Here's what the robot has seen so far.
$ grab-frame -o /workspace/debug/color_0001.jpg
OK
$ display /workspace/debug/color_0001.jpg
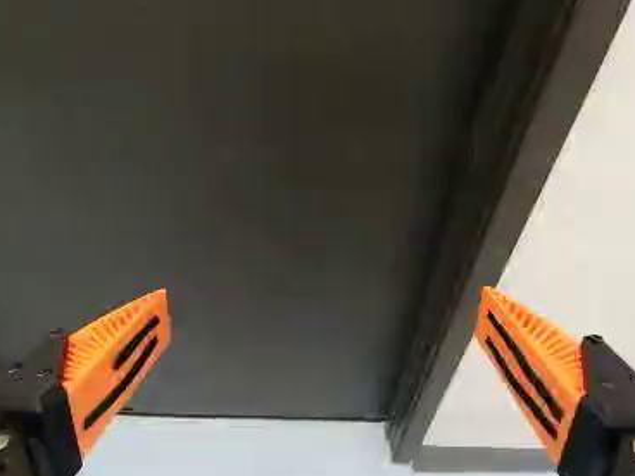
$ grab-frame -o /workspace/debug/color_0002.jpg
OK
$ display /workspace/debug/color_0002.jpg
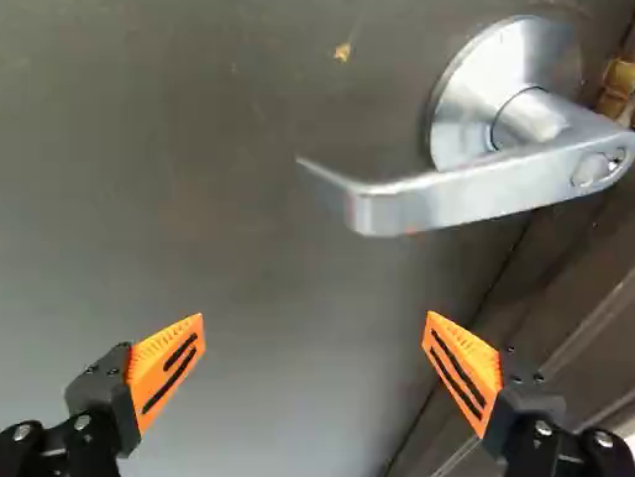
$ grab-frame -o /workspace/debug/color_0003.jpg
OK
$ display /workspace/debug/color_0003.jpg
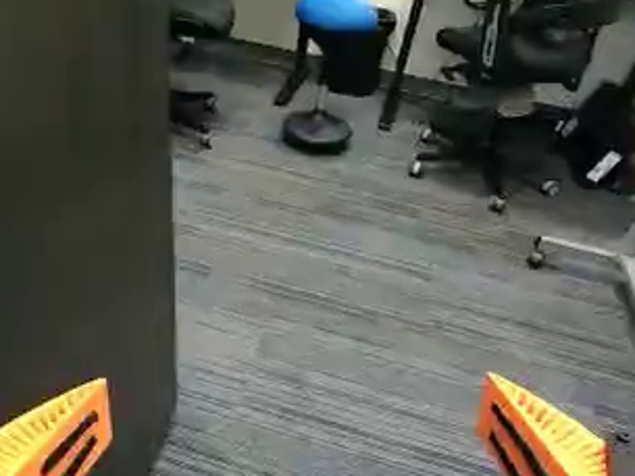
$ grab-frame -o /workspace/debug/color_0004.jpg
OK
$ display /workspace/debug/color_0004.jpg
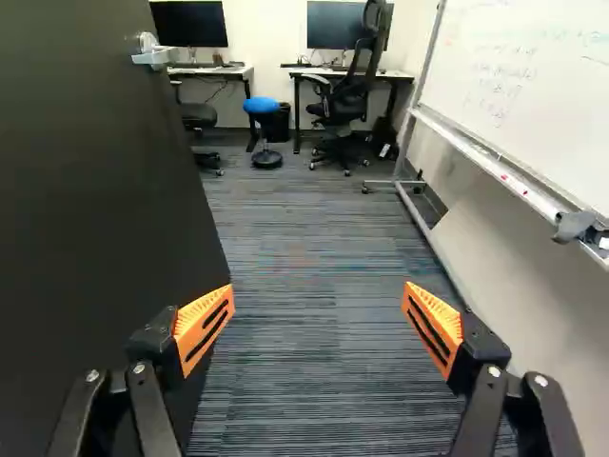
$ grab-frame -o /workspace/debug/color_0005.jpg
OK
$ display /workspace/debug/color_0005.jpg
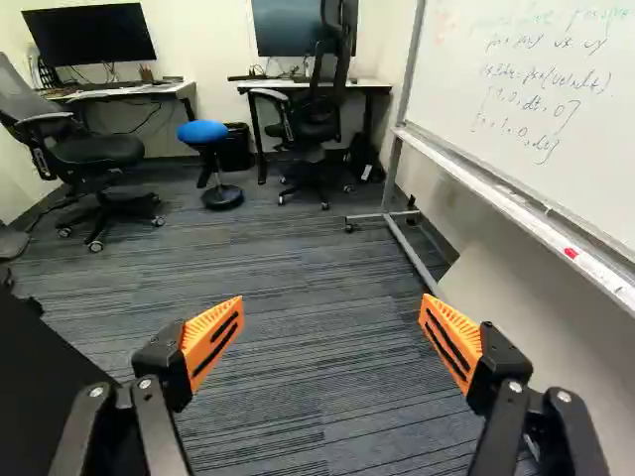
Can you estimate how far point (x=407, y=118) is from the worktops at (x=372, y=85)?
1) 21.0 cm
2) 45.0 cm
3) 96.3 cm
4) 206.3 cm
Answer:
3
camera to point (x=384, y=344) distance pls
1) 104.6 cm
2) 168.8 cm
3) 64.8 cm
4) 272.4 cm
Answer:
1
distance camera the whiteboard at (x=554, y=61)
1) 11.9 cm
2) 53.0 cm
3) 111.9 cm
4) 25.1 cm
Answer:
2
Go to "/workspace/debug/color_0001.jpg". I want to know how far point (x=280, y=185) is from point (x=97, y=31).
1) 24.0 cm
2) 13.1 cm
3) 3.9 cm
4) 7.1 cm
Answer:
1
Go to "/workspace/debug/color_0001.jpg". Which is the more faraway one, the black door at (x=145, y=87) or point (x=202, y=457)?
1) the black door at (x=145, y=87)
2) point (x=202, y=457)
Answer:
2
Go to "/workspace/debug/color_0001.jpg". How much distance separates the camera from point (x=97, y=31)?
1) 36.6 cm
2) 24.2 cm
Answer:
1
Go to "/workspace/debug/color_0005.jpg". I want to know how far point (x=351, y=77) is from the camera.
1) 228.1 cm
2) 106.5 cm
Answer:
1
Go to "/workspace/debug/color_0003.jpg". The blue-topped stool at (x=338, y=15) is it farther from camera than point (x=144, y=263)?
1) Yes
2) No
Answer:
1
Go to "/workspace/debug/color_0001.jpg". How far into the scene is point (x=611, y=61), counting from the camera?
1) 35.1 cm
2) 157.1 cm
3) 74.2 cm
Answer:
1
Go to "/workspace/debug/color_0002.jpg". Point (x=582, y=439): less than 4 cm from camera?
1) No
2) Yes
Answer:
1
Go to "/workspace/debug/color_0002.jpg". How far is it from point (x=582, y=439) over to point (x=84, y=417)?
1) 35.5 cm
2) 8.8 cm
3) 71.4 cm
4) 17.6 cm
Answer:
4
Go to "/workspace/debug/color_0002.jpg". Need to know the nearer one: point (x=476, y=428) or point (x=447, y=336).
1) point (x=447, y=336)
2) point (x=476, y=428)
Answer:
2
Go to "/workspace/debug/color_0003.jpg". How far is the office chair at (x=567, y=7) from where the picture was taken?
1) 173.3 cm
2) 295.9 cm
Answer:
1
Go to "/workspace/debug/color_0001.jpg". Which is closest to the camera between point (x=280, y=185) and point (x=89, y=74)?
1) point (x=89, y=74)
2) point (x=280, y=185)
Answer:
1
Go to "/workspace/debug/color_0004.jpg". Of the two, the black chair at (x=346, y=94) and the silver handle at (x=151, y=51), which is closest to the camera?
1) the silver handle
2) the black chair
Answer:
1
